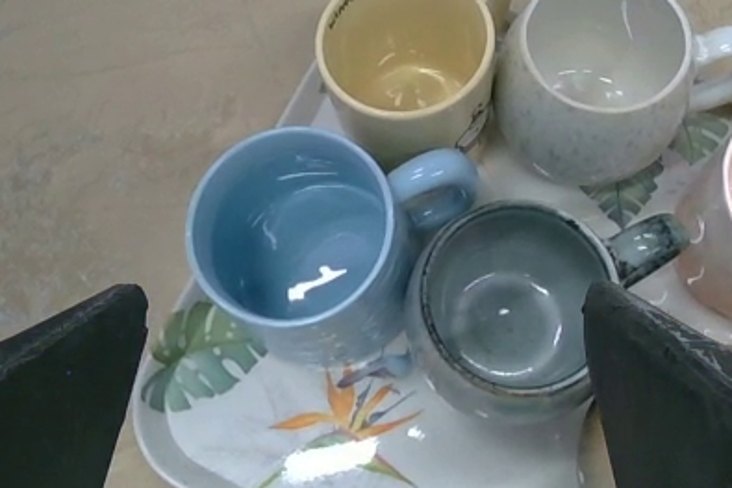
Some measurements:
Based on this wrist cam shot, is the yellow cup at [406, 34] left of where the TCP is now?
nope
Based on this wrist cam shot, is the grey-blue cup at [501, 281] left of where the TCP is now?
nope
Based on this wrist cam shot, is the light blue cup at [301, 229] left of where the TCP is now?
yep
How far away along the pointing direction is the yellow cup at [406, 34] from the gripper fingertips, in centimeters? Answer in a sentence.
Measured along the approach axis, the fingertips are short of the yellow cup at [406, 34] by 22 cm.
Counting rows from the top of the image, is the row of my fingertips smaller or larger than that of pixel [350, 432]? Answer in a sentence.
The row number is smaller for the fingertips.
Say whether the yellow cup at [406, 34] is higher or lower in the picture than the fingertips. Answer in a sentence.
In the picture, the yellow cup at [406, 34] appears higher than the fingertips.
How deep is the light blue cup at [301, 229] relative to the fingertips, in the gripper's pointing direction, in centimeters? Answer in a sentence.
In the gripper's forward direction, the gap from the tips to the light blue cup at [301, 229] measures 16 cm.
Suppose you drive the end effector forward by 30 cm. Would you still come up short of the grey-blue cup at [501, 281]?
nope
